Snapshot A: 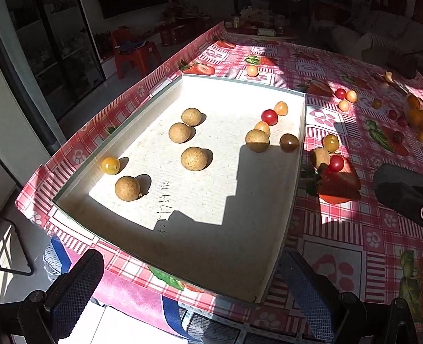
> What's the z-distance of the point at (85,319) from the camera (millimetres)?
549
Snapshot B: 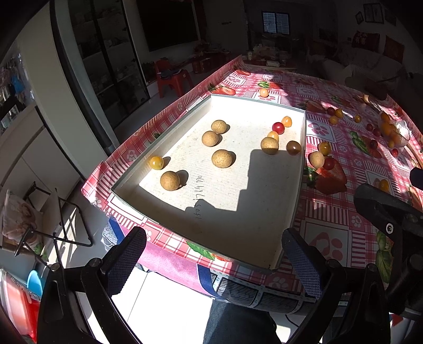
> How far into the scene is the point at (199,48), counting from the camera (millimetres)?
2743
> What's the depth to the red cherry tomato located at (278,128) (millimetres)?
251
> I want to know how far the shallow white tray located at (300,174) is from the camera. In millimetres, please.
168
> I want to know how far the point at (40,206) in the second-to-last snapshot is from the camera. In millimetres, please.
174
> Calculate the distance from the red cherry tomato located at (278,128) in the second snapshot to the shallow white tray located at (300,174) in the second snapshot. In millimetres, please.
117
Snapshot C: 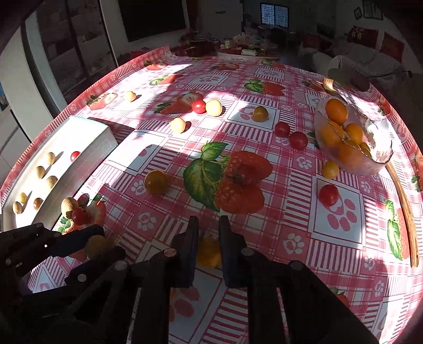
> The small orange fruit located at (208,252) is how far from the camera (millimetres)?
109
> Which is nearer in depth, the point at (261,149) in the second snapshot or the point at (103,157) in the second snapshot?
point at (261,149) in the second snapshot
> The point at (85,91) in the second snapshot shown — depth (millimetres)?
779
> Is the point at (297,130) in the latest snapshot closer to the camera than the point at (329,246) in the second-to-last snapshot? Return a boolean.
False
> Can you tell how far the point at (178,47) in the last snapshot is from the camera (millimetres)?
2349
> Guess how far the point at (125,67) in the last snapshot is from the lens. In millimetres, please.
360
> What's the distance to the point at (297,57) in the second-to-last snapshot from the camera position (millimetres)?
2899
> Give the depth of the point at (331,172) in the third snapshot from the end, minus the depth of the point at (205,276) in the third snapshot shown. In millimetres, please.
116
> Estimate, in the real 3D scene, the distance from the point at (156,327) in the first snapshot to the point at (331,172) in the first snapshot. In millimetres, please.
238
